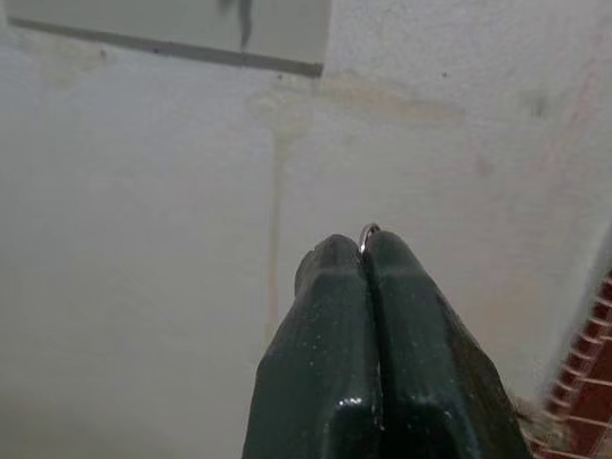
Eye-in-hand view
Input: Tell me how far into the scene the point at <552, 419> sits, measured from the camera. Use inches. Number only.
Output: 18.3
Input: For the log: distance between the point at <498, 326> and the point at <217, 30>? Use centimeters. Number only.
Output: 37.6
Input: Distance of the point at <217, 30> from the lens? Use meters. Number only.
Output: 0.392
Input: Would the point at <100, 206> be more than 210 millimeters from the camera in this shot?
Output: Yes
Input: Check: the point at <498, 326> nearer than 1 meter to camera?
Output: Yes
